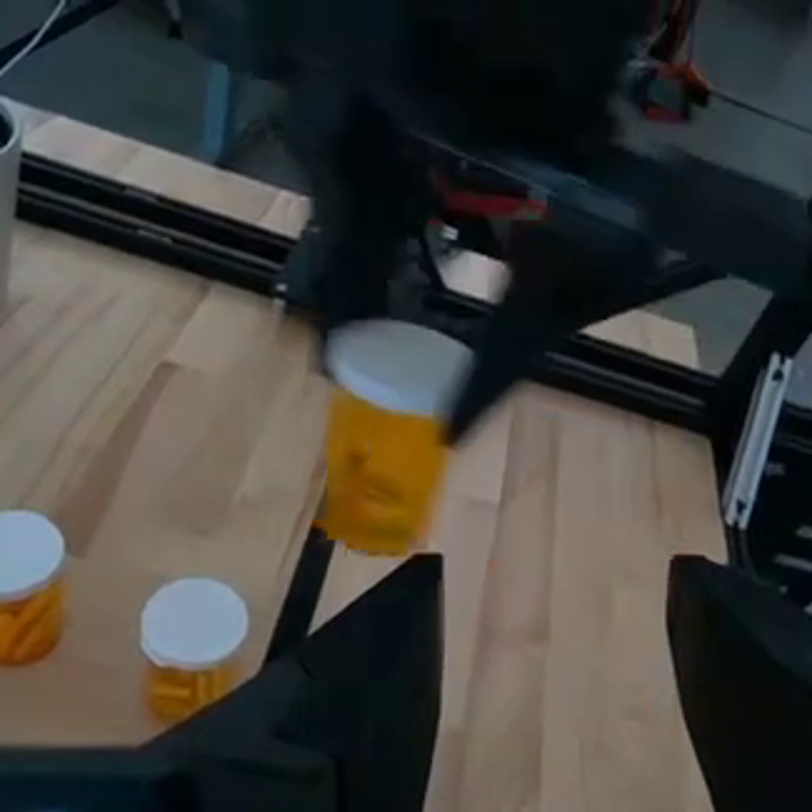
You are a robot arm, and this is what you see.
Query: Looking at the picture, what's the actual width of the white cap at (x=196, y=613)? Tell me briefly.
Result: The span of the white cap at (x=196, y=613) from edge to edge is 4 cm.
